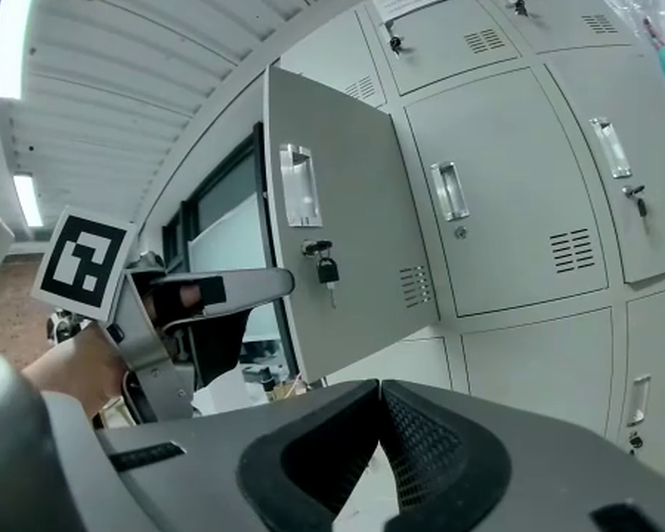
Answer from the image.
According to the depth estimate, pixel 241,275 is 7 inches from the camera.
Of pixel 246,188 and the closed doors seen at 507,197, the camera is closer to the closed doors seen at 507,197.
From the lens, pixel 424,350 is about 14 inches away.
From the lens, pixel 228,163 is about 86 inches away.
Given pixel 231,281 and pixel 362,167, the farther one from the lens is pixel 362,167.
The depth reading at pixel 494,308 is 12 inches.
